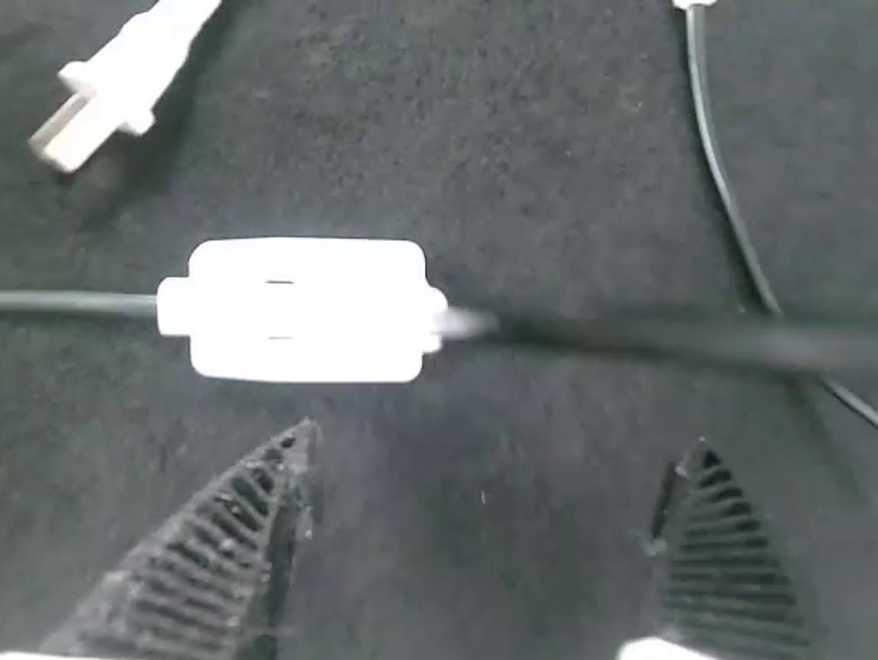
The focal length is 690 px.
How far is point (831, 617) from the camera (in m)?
0.19
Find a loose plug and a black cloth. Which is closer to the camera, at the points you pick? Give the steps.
Loose plug: pixel (118, 77), depth ≈ 13.9 cm
Black cloth: pixel (516, 153), depth ≈ 16.6 cm
Compare the depths: 13.9 < 16.6
Closer: loose plug
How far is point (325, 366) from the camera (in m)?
0.14
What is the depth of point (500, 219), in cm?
16.8
